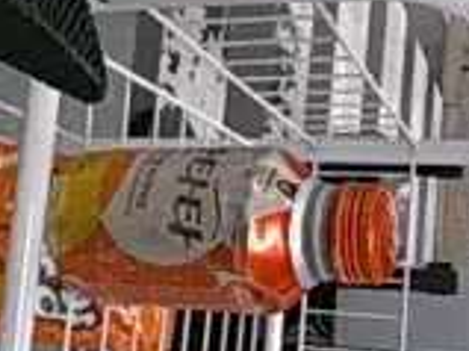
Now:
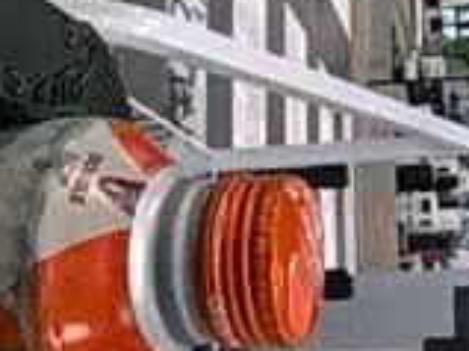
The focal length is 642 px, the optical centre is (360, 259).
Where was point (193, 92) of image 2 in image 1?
[294, 67]
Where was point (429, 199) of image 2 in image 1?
out of view
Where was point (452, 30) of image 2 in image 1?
out of view
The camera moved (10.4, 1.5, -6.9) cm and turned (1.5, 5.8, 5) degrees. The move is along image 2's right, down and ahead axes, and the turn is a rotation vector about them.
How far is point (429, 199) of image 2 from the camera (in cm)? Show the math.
Same point in image 1: out of view, so can't triangulate
Depth ≈ 871.2 cm
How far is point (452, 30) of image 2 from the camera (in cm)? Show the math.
Same point in image 1: out of view, so can't triangulate
Depth ≈ 972.0 cm
